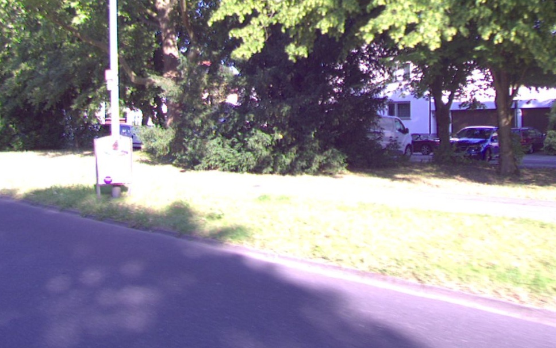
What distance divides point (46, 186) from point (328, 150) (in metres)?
8.17

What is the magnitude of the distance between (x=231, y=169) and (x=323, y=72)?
4.19 metres

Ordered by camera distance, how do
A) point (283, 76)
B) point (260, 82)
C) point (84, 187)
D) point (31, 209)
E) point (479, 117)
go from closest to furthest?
point (31, 209) < point (84, 187) < point (260, 82) < point (283, 76) < point (479, 117)

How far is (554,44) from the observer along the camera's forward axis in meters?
11.1

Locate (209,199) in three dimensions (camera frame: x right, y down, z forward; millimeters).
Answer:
(-1232, 445, 10653)

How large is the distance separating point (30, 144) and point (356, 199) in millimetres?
30046

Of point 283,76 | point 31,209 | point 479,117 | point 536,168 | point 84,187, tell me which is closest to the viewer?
point 31,209

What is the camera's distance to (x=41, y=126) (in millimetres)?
37555

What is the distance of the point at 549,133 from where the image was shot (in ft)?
98.9

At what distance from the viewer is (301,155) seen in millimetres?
17123

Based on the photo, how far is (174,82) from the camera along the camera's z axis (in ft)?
72.0

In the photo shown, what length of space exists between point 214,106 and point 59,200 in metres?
9.15

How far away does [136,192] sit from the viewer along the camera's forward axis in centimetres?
1200

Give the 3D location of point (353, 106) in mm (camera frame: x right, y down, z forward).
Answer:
(2365, -2050, 17536)

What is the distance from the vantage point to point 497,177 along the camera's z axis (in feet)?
50.7

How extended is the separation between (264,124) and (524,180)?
742 centimetres

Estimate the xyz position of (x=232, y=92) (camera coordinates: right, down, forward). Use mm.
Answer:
(-1608, -2860, 20570)

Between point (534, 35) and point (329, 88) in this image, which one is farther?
point (329, 88)

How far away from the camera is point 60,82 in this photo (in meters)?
27.4

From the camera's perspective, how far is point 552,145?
96.9ft

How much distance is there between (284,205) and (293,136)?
791 cm

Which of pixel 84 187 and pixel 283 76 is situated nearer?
pixel 84 187

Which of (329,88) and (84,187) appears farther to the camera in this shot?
(329,88)
